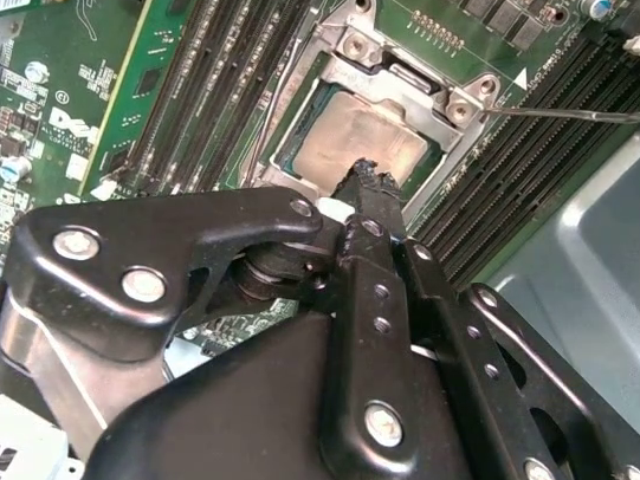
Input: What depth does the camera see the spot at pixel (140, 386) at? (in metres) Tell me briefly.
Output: The spot at pixel (140, 386) has a depth from the camera of 0.07m.
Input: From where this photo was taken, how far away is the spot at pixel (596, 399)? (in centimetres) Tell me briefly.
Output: From where the picture was taken, the spot at pixel (596, 399) is about 10cm away.
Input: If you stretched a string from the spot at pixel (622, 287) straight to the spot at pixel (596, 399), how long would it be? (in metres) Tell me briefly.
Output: The 3D distance between the spot at pixel (622, 287) and the spot at pixel (596, 399) comes to 0.09m.
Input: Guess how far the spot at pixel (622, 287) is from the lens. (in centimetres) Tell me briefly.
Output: The spot at pixel (622, 287) sits 16cm from the camera.
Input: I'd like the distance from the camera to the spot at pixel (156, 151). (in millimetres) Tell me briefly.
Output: From where the picture was taken, the spot at pixel (156, 151) is about 190mm away.
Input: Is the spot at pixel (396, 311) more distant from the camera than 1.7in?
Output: yes
